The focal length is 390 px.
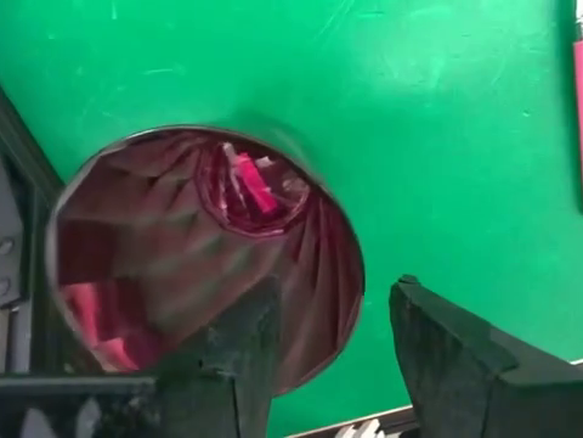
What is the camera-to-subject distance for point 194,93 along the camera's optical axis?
0.224 m

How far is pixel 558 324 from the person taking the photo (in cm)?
30.4

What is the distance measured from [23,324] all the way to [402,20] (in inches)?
9.57

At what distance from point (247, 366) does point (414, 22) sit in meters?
0.212

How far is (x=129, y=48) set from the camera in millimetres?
213

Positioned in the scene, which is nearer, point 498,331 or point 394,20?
point 498,331

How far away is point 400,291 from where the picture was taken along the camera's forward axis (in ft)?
0.307

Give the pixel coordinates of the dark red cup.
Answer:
(205, 256)

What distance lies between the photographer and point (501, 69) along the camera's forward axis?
0.225 m

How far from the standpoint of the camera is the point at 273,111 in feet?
0.754

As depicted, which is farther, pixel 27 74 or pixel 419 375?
pixel 27 74

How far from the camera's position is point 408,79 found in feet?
0.739

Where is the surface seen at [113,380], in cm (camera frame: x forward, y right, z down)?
(3.5, -1.6, 1.4)

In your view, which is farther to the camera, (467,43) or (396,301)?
(467,43)

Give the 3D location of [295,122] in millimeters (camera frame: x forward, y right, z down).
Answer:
(233, 3, -57)

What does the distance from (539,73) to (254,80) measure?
0.546 ft

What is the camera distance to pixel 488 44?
21.9 centimetres
